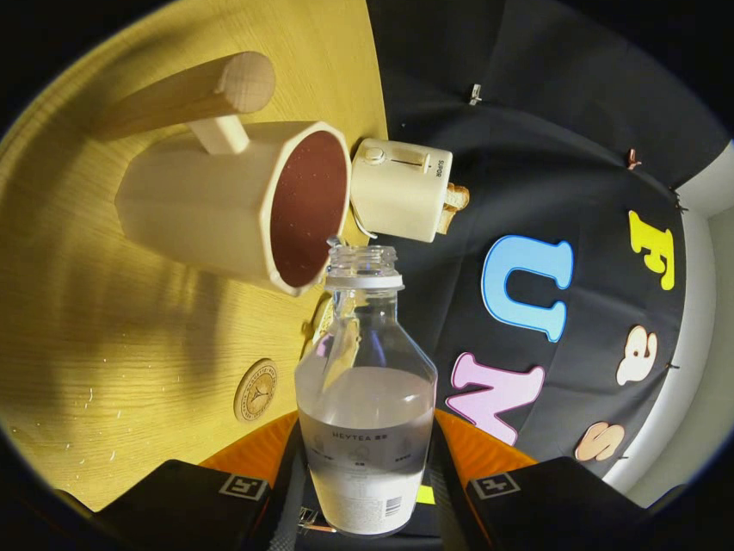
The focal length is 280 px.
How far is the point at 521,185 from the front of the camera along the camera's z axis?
2.614ft

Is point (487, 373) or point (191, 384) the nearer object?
point (191, 384)

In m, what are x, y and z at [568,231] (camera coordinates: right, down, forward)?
(0.662, -0.182, 0.752)

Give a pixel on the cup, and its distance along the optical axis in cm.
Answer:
(227, 206), 7.4 cm

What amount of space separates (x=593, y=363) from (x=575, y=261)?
39.4cm

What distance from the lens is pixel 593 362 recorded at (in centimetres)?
65.8

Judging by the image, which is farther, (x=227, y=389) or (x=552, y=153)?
(x=552, y=153)

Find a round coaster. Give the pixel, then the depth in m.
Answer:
(255, 390), 0.276 m

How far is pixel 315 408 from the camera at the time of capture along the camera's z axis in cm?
9.6

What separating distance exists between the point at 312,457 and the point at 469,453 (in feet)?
0.223

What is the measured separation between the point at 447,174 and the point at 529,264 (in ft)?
1.690

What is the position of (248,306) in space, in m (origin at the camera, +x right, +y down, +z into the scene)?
(-0.117, 0.034, 0.259)

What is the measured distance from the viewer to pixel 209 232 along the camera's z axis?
79 mm

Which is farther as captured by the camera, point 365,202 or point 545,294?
point 545,294

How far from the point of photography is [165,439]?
13.9 cm

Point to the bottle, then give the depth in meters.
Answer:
(366,395), 0.093 meters

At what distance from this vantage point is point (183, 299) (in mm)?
174

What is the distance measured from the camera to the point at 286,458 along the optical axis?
8.6cm

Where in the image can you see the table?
(72, 335)

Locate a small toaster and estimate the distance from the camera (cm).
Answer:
(402,188), 41.1 cm

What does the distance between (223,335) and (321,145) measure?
201mm

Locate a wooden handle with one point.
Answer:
[194,94]

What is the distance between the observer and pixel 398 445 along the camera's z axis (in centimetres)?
9.0
